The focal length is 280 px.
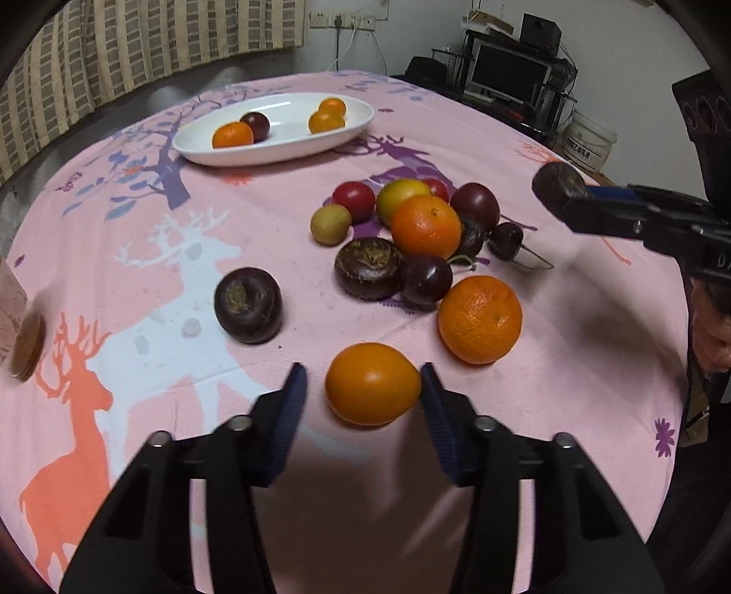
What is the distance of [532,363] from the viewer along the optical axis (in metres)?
0.14

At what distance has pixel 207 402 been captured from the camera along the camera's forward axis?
0.12m

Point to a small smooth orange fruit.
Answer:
(373, 384)

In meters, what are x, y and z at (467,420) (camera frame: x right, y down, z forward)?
(0.034, 0.039, 0.081)

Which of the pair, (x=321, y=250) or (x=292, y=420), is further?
(x=321, y=250)

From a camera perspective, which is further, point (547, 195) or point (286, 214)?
point (286, 214)

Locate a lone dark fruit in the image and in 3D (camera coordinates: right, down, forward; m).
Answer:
[248,304], at (-0.054, 0.002, 0.128)

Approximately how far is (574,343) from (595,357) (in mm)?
23

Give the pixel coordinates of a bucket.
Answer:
(587, 142)

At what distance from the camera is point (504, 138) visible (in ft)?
1.17

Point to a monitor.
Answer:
[507,73]

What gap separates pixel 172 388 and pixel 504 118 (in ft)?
3.92

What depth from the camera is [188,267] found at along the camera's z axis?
165mm

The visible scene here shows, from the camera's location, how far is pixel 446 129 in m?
0.35

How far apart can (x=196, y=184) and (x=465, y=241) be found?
0.808 feet

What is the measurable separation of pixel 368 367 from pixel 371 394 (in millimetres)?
10

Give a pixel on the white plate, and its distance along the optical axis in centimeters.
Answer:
(274, 153), 22.1 centimeters

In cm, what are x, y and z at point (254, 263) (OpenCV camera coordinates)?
(-6.9, -2.4, 17.2)

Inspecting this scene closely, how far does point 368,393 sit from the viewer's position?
0.10 m

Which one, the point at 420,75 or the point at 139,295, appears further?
the point at 420,75

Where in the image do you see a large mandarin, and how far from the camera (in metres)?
[480,319], 0.118 metres

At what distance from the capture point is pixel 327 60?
89.7 centimetres

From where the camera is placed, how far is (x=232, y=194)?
0.21 m
